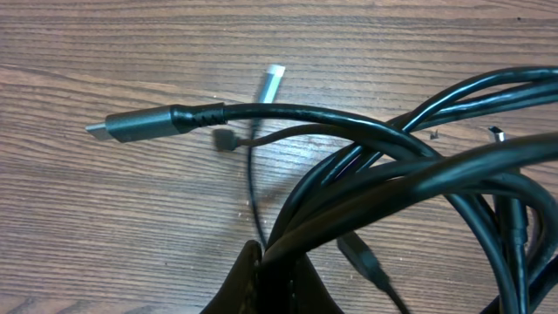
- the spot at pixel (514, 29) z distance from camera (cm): 26.4
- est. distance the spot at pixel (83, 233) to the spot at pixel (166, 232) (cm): 5.9
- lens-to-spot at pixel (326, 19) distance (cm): 24.5
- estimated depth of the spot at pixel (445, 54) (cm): 25.2
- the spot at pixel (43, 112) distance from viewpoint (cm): 21.1
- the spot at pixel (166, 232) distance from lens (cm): 20.8
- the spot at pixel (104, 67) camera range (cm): 22.0
